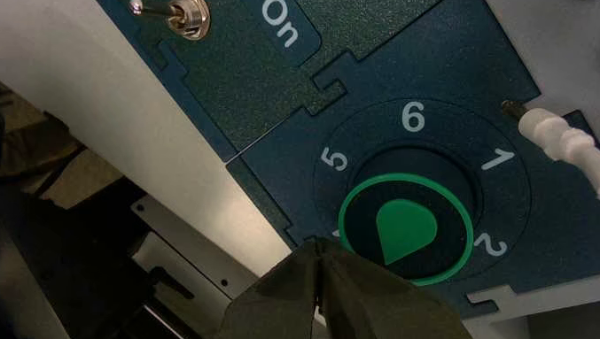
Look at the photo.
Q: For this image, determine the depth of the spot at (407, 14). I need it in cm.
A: about 11.0 cm
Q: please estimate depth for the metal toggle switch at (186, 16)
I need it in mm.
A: about 130 mm
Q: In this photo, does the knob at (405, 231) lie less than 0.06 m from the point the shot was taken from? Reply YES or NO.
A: NO
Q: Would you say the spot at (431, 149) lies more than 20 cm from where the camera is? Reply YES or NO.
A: NO
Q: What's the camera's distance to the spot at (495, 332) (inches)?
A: about 5.6 in
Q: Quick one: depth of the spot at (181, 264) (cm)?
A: about 46.1 cm
